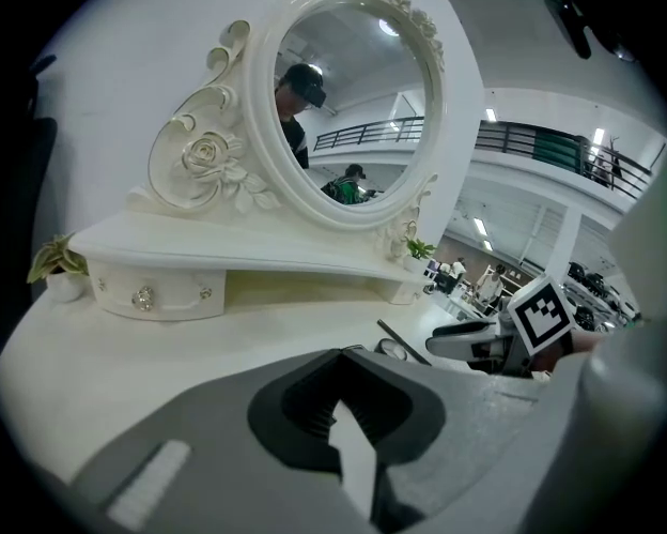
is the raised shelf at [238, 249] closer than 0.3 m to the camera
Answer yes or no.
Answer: yes
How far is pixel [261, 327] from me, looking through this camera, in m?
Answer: about 0.197 m
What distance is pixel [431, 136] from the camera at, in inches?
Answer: about 14.6 in
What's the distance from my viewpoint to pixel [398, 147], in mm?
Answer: about 3127 mm
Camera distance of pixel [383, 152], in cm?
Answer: about 343.6 cm
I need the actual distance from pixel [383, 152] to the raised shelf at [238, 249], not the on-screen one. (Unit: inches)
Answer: about 178.0 in
